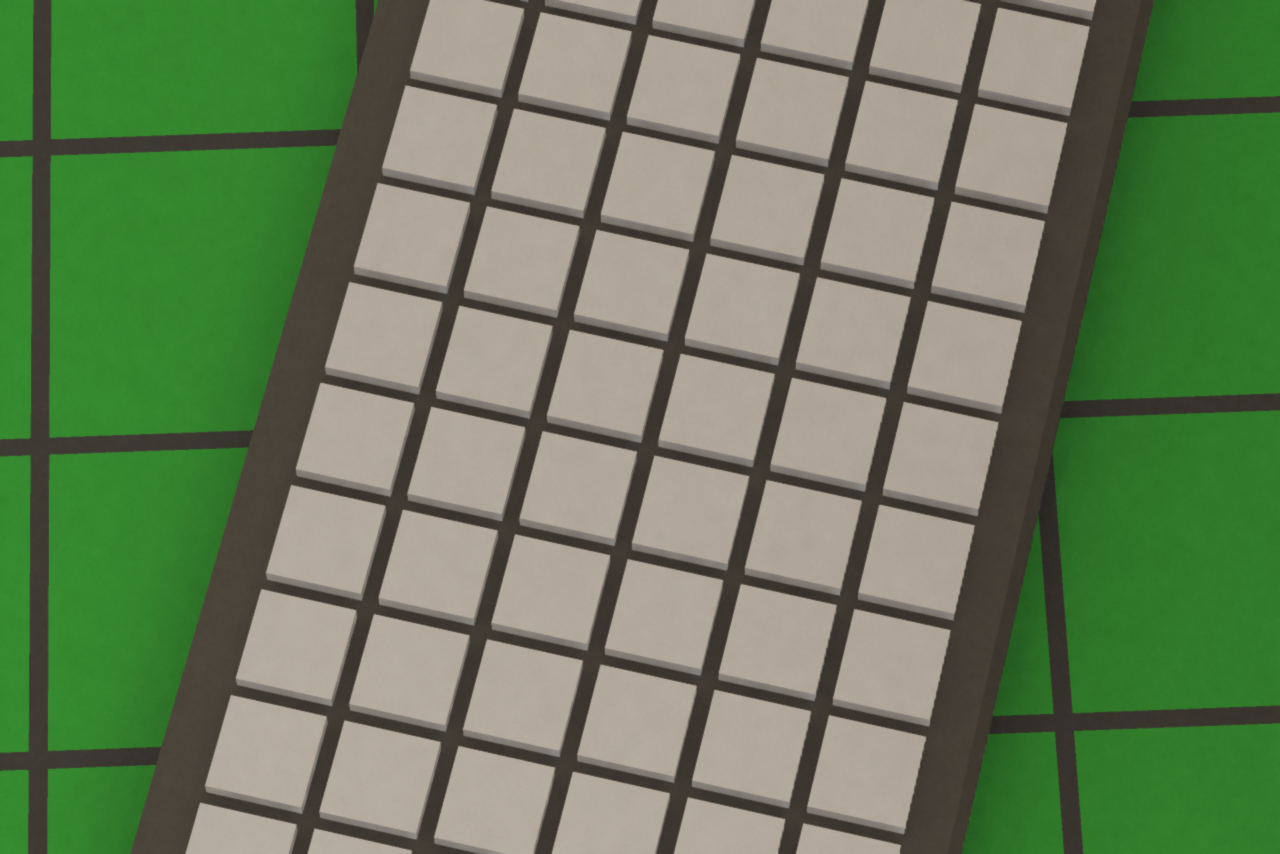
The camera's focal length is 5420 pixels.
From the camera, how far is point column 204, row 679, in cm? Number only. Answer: 88.2
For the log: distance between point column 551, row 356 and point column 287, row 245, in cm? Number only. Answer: 5.5
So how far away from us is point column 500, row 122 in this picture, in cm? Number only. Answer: 92.3
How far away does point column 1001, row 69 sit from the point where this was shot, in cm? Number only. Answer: 92.3
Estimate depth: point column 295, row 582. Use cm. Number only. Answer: 88.7
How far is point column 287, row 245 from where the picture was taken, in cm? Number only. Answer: 92.9
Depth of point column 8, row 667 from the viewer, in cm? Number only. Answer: 89.8
